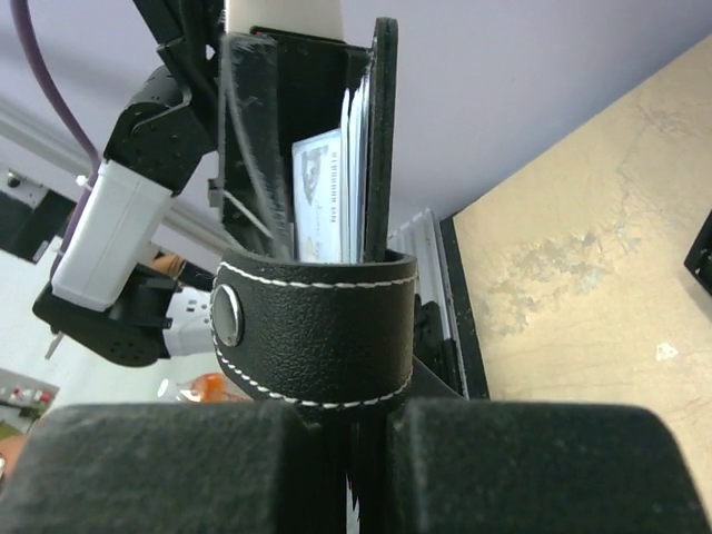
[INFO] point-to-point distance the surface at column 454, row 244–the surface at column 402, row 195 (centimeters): 13.2
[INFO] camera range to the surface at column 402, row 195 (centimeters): 73.9
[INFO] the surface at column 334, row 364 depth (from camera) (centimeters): 7.0
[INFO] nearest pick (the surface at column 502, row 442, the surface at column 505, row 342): surface at column 502, row 442
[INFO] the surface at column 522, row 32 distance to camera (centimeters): 54.6
